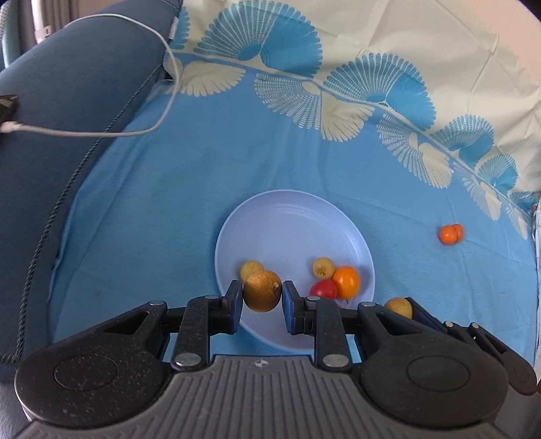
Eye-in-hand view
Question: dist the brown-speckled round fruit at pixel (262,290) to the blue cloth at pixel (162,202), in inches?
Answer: 7.9 inches

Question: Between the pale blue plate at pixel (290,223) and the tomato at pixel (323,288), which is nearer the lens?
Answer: The tomato

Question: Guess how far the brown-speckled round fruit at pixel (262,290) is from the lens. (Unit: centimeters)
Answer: 13.7 centimeters

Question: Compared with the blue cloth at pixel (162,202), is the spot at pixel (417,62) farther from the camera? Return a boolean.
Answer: True

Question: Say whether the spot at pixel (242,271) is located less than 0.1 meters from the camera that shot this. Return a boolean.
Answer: False

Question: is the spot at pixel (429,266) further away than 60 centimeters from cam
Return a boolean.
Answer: False

